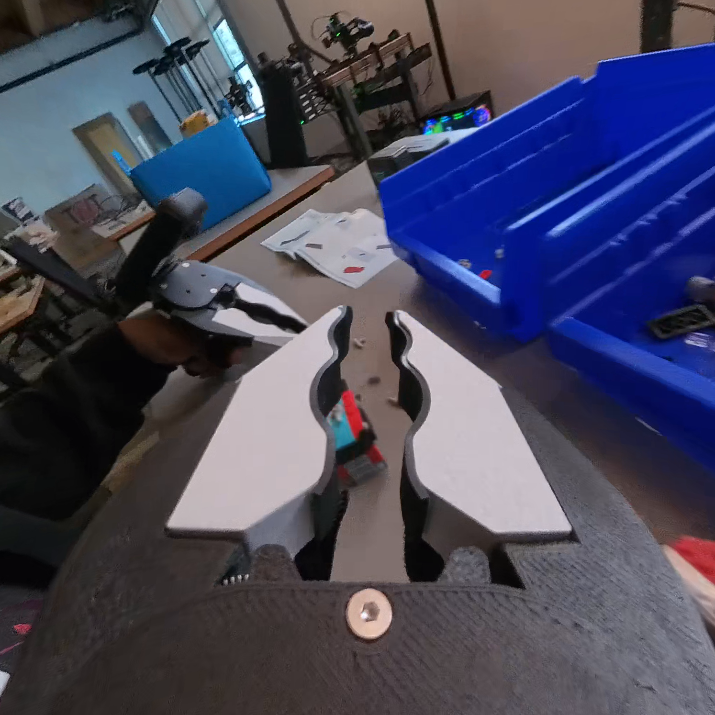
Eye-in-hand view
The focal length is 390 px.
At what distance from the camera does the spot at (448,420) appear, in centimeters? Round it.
9
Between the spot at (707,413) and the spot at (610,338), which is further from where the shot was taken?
spot at (610,338)
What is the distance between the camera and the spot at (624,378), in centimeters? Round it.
19
